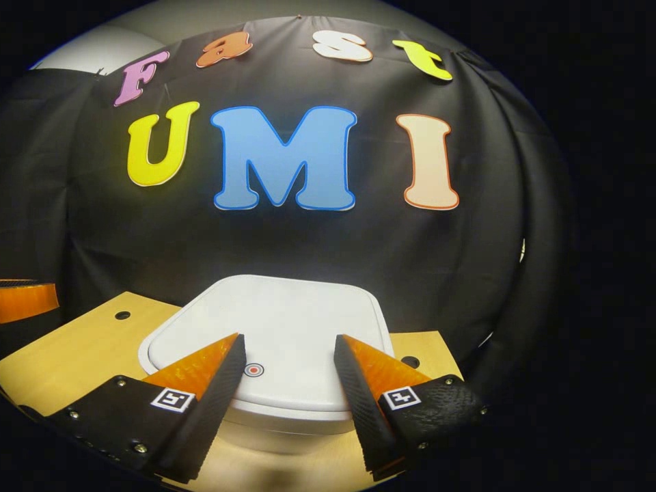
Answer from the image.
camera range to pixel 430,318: 0.58 m
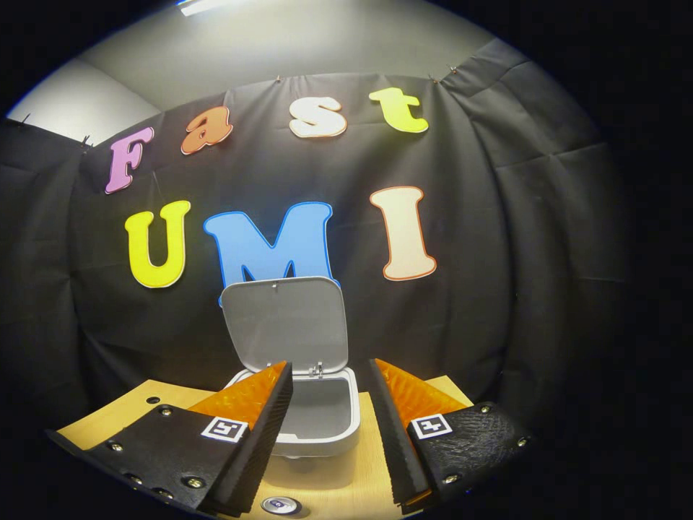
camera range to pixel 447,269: 0.65 m
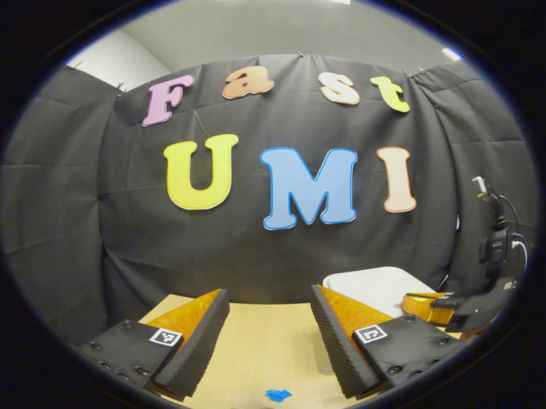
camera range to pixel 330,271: 0.49 m
